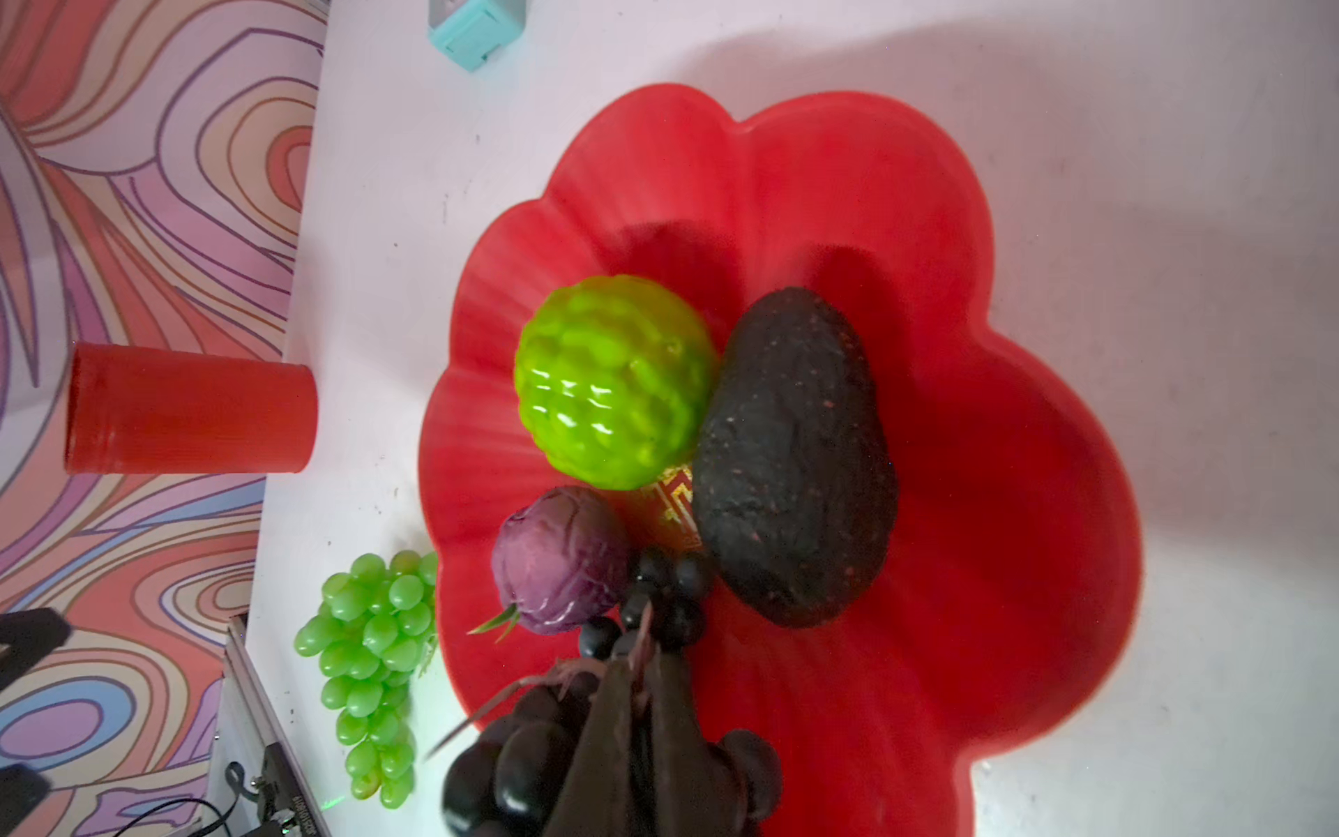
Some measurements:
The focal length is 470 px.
Before I pick it up, is the blackish avocado at (792, 469) wider than 4 cm? Yes or no?
=> yes
Depth to the bumpy green ball at (616, 356), please. Report lengths in cm.
=> ~16.1 cm
Let me know the depth of the blackish avocado at (792, 469). Report lengths in cm.
=> ~12.9 cm
Tell me the distance from the camera to the fruit bowl at (830, 196). Report lengths in cm.
=> ~14.1 cm
